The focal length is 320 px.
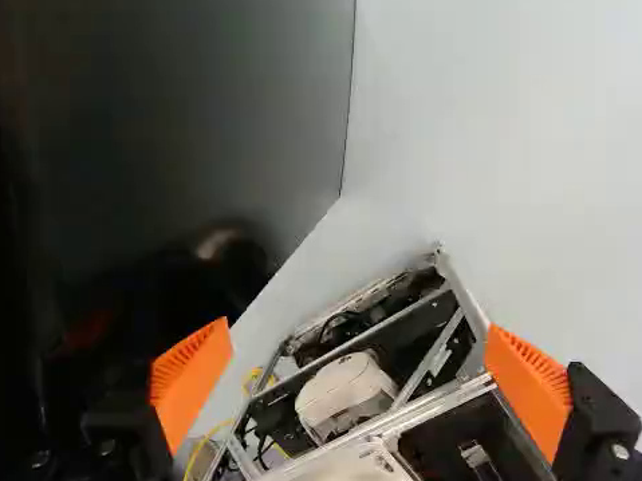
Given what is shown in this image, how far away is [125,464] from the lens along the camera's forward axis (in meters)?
0.10

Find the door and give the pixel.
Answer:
[240, 73]

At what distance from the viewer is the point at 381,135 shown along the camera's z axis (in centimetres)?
80.5

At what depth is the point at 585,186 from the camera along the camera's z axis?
738mm

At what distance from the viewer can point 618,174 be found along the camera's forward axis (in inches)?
28.16

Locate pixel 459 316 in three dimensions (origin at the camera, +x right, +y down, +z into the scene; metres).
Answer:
(0.212, 0.118, 0.467)

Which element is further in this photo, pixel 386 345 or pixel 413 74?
pixel 413 74

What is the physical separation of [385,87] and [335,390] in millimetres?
680

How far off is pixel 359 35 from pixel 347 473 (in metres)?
0.86

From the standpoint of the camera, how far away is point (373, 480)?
1.288ft

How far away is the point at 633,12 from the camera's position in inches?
25.10

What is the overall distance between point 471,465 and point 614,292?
0.73 meters

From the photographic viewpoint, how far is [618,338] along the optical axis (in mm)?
806

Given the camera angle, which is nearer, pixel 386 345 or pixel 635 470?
pixel 635 470

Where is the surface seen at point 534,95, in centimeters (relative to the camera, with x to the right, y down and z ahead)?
(50.1, -34.2, 71.8)

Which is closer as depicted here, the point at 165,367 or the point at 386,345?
the point at 165,367

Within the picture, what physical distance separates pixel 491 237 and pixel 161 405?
0.86 meters

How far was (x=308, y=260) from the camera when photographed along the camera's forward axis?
36.32 inches
